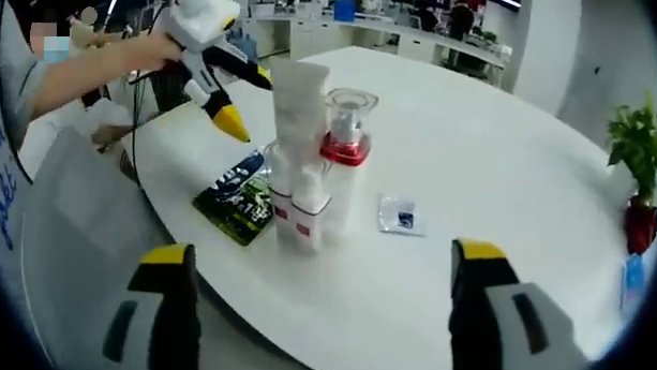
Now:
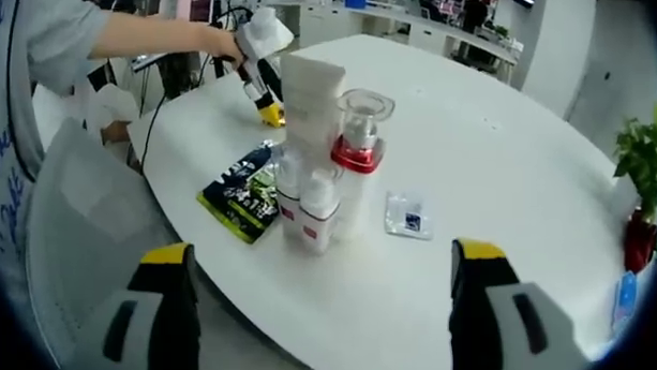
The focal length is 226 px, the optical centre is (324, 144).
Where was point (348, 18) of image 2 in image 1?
[338, 32]
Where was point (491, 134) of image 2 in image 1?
[481, 135]
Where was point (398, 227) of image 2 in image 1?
[391, 226]
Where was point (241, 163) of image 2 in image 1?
[235, 170]
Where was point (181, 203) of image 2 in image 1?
[176, 208]
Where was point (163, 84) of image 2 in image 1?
[156, 100]
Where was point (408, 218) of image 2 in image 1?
[401, 216]
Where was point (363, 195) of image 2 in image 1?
[353, 190]
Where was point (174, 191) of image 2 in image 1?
[169, 198]
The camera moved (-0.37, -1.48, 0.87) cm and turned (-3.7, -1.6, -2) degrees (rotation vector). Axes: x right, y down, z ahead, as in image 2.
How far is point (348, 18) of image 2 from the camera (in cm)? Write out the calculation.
In image 1: (338, 32)
Lens distortion: too large to triangulate
Depth by eye ≈ 236.8 cm
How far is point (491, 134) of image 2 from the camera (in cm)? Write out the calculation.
In image 1: (481, 135)
Lens distortion: too large to triangulate
Depth by eye ≈ 42.8 cm
